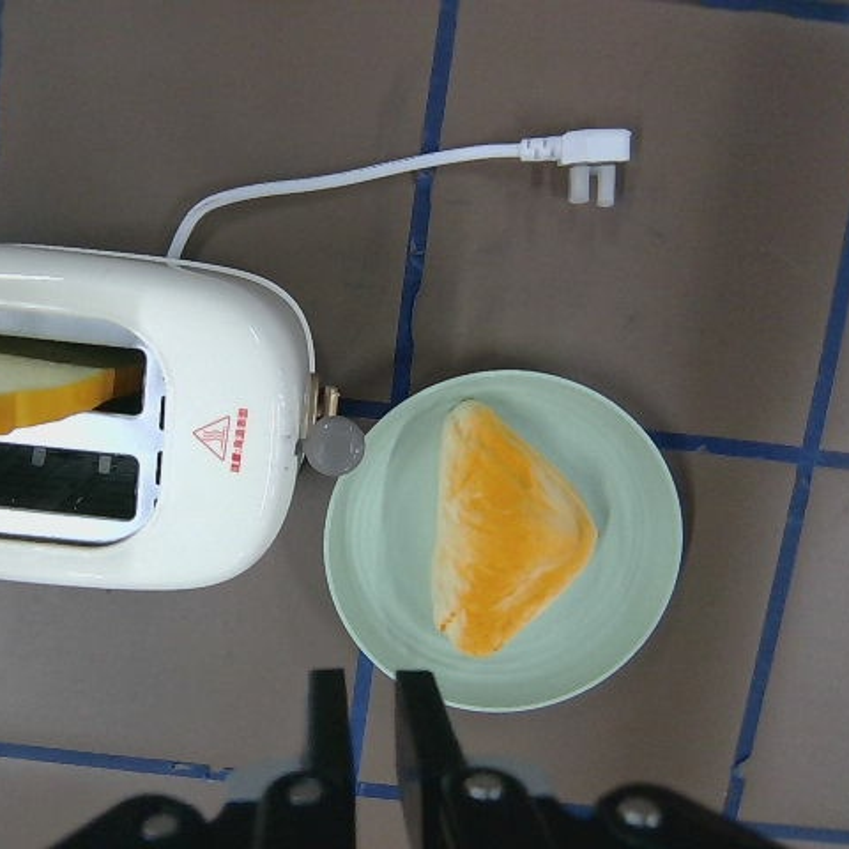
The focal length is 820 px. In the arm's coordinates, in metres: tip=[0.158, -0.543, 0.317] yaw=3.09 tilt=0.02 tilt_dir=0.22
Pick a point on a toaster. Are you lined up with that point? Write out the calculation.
Toaster: at (160, 487)
Going straight down, the gripper lands at: (342, 460)
Error right in the image ≈ -0.073 m
Error up in the image ≈ 0.016 m (measured in the arm's xy plane; from this camera angle, the point appears below the landing spot)
Image right, in the arm's axes = (cos(yaw), sin(yaw)) = (cos(3.09), sin(3.09)) = (-0.999, 0.052)
Image up, in the arm's axes = (-sin(yaw), cos(yaw)) = (-0.052, -0.999)
Move = error right * image right + error up * image up = -0.073 * (-0.999, 0.052) + 0.016 * (-0.052, -0.999) = (0.072, -0.020) m
New position = tip + move = (0.158, -0.543) + (0.072, -0.020) = (0.230, -0.563) m
Length of the move = sqrt(0.072^2 + (-0.020)^2) = 0.075 m
Lined up (within 0.02 m)? 0.075 >= 0.02, so no
